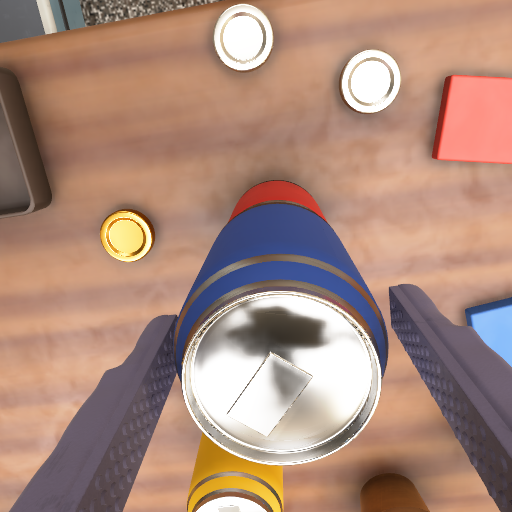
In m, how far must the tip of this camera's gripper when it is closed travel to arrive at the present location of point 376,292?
0.194

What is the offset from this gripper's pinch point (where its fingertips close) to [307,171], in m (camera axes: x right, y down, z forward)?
(0.027, -0.087, 0.148)

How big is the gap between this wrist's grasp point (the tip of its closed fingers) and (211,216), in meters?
0.176

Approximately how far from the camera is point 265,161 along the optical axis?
31.3cm

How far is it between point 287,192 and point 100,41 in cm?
17.3

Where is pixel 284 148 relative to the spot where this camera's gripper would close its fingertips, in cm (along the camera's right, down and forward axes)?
(1.0, -10.3, 14.4)

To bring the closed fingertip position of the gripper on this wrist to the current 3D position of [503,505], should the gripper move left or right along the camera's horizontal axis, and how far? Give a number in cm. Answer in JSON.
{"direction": "right", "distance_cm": 3.7}

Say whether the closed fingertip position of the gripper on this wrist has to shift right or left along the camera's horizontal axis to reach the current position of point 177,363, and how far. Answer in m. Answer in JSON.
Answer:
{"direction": "left", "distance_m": 0.034}

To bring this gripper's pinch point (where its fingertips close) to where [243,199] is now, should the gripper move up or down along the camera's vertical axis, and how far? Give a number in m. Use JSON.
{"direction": "up", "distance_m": 0.061}

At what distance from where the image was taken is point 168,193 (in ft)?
1.060

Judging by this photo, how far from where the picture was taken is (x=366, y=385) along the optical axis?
0.390 ft

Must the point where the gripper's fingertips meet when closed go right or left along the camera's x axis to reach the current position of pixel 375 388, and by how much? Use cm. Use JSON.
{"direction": "right", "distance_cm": 2.2}

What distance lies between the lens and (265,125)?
1.003 feet

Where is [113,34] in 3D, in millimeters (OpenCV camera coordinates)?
(-98, -152, 293)

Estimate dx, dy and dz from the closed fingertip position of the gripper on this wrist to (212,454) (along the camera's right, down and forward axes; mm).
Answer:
(-41, 115, 134)

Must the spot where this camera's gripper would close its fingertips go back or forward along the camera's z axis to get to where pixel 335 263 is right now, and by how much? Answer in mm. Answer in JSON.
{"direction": "back", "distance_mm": 43}

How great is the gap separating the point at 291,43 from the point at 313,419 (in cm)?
25.4

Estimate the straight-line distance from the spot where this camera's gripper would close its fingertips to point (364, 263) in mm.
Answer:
184

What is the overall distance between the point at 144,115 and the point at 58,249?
0.127 metres

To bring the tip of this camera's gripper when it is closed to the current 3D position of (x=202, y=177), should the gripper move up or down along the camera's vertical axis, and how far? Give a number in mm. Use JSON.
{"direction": "up", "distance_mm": 83}
